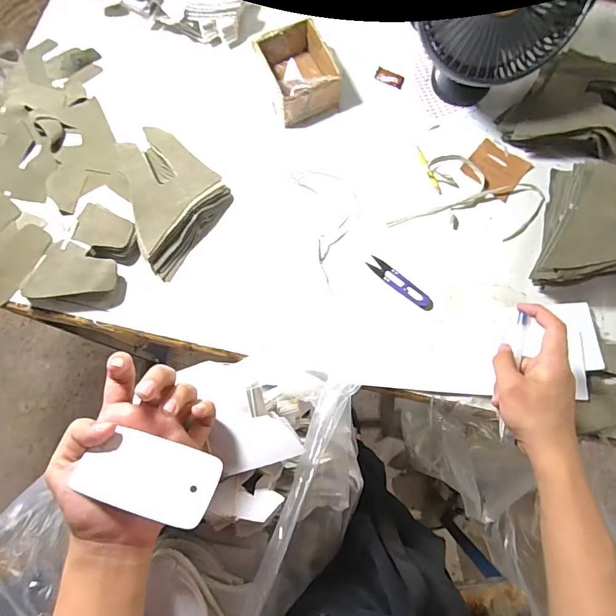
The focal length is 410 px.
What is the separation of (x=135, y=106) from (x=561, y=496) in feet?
2.497

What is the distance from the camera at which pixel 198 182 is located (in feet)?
1.886

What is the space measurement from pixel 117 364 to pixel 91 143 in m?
0.501

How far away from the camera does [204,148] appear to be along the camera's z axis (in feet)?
2.076

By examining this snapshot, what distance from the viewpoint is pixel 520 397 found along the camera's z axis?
1.260 feet

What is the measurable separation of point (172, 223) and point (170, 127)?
0.202 metres

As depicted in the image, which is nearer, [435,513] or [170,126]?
[170,126]

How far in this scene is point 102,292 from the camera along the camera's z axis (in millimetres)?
565

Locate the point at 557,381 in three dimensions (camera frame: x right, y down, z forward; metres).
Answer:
(0.234, 0.069, 0.381)

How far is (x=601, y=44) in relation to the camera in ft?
2.213

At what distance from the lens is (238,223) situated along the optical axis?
600 mm

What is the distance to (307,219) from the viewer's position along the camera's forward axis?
23.72 inches

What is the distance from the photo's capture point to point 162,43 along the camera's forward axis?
2.282 ft

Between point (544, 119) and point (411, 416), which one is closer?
point (544, 119)

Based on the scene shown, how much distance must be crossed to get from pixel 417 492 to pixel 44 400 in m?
1.282

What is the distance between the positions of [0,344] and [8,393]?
179 millimetres

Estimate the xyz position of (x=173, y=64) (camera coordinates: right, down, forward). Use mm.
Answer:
(-228, -412, 688)

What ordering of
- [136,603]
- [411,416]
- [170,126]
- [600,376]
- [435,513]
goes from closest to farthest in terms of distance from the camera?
[136,603]
[600,376]
[170,126]
[411,416]
[435,513]

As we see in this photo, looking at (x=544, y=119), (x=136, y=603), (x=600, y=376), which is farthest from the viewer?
(x=544, y=119)

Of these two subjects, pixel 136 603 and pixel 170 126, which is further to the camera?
pixel 170 126

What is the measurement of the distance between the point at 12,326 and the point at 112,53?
45.30 inches

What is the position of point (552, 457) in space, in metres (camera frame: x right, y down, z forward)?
(0.215, 0.132, 0.358)

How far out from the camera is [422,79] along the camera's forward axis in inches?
26.12
